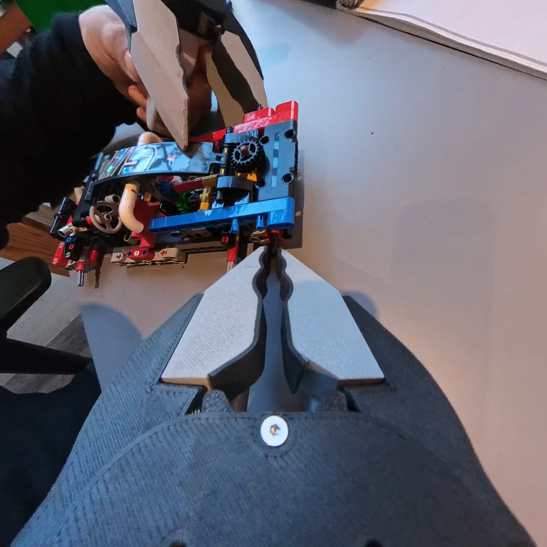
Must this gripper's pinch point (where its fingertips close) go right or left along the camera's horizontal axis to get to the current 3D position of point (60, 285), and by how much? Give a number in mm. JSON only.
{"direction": "left", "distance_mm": 1274}

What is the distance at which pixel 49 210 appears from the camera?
883 mm

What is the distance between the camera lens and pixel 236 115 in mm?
195

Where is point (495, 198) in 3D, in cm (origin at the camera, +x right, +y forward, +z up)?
(13.1, 13.5, 4.4)

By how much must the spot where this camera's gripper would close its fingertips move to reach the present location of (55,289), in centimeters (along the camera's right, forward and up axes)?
(-130.8, 122.2, -10.9)

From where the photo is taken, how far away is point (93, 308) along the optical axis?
0.712ft

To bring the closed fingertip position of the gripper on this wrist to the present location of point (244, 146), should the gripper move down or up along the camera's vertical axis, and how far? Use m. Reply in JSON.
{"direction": "up", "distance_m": 0.061}

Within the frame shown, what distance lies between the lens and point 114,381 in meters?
0.063

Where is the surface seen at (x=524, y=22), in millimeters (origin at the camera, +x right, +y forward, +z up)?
(175, 160, 175)

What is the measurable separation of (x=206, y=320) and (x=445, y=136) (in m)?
0.194

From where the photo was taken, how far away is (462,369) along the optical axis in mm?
116

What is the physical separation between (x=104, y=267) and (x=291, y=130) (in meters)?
0.218

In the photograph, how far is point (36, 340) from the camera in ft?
4.185

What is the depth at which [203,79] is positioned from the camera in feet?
0.654

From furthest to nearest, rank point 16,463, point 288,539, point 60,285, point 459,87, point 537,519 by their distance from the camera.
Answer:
point 60,285 > point 16,463 > point 459,87 > point 537,519 > point 288,539

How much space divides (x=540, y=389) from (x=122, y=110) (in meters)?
0.393

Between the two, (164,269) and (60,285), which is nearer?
(164,269)

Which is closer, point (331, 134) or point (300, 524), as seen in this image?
point (300, 524)

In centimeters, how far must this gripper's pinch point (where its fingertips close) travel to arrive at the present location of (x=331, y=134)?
11.8

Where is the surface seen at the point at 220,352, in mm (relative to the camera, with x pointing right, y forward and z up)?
(-16, 72, -25)

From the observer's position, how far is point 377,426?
0.166 ft

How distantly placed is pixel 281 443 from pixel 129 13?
214 mm

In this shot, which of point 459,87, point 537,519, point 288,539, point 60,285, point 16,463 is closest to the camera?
point 288,539

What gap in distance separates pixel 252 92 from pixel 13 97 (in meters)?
0.234

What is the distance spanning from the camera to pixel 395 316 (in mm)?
134

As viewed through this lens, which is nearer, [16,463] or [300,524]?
[300,524]

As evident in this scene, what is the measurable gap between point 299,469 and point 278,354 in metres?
0.105
